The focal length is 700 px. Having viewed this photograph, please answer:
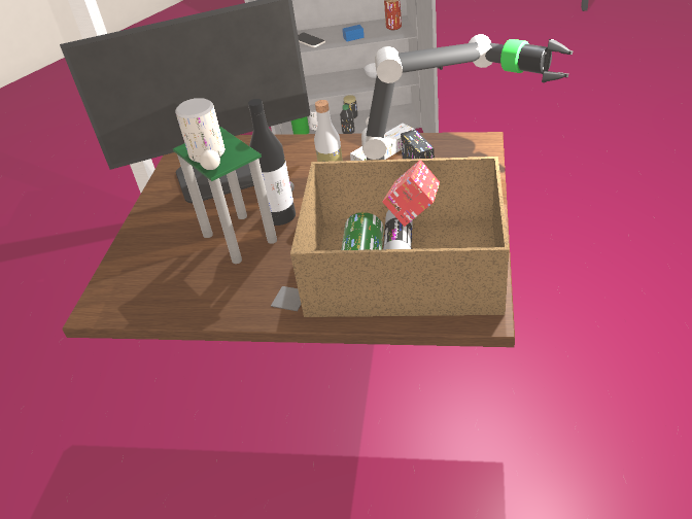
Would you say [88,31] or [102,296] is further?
[88,31]

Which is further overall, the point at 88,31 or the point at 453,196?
the point at 88,31

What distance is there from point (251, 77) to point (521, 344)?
4.182 ft

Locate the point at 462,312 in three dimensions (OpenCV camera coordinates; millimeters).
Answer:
(229, 104, 1363)

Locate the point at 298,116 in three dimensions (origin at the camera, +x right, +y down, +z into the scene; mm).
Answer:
(-121, -363, 1789)

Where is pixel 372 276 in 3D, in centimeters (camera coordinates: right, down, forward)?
(5.0, 3.2, 132.0)

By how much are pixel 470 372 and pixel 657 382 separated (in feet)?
1.939

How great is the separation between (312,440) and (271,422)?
0.504ft

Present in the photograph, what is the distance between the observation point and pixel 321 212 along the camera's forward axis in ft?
5.229

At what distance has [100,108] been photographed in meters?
1.605

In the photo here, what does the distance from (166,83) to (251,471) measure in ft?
3.751

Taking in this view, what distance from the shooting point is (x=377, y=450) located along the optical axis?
82.77 inches

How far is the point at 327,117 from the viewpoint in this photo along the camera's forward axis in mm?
1599

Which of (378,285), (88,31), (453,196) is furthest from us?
(88,31)

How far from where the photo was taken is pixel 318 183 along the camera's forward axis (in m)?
1.550

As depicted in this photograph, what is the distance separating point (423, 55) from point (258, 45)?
0.386 m

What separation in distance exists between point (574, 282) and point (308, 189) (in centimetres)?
143.7

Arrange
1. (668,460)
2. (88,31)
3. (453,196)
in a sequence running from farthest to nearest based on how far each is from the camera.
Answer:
(88,31)
(668,460)
(453,196)

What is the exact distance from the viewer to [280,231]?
5.341 ft

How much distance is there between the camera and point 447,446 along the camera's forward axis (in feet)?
6.836

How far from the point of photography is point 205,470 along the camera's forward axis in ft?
6.970

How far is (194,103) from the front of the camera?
1.403 m
